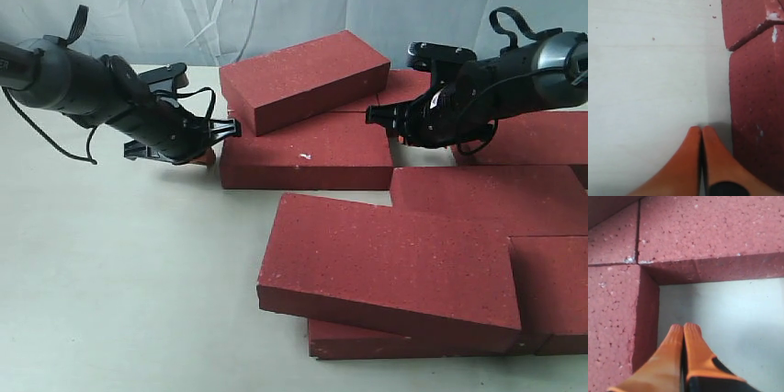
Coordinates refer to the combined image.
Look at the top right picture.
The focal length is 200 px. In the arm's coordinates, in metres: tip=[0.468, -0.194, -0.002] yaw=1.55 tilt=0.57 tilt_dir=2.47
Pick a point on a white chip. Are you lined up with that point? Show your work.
White chip: at (774, 34)
Spot straight below the gripper: (695, 139)
Gap right in the picture ≈ 0.025 m
Gap up in the picture ≈ 0.058 m
Picture right, in the arm's axes = (cos(yaw), sin(yaw)) = (cos(1.55), sin(1.55)) = (0.021, 1.000)
Picture up, in the arm's axes = (-sin(yaw), cos(yaw)) = (-1.000, 0.021)
Move = gap right * picture right + gap up * picture up = 0.025 * (0.021, 1.000) + 0.058 * (-1.000, 0.021) = (-0.057, 0.026) m
Target = tip + move = (0.468, -0.194) + (-0.057, 0.026) = (0.411, -0.168) m
Length of the move = sqrt((-0.057)^2 + 0.026^2) = 0.063 m
Lined up (within 0.02 m)? 0.063 >= 0.02, so no
